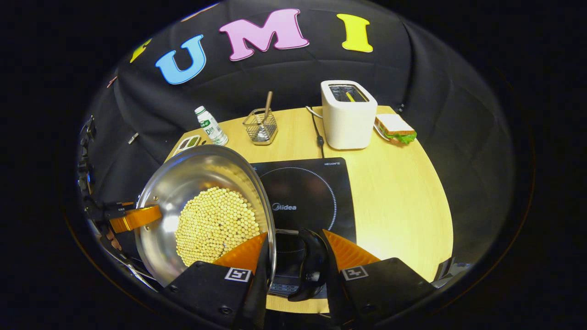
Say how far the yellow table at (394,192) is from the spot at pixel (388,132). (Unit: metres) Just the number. 0.205
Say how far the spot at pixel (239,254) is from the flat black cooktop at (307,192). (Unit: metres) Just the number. 0.222
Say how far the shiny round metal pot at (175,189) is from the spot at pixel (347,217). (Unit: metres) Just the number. 0.324
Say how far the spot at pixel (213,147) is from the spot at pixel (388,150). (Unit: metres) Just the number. 0.442
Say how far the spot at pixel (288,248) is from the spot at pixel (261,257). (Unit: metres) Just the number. 0.168
